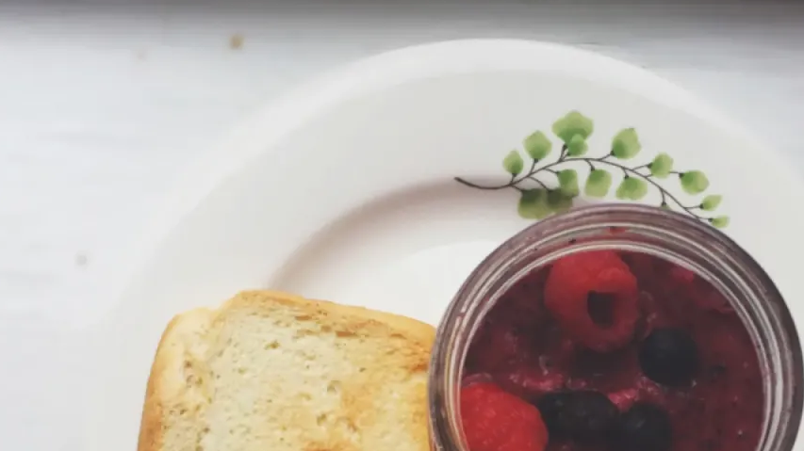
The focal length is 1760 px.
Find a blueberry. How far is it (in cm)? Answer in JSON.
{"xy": [579, 415], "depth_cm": 39.6}
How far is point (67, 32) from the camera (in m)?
0.498
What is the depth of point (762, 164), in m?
0.449
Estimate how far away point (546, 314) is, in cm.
40.9
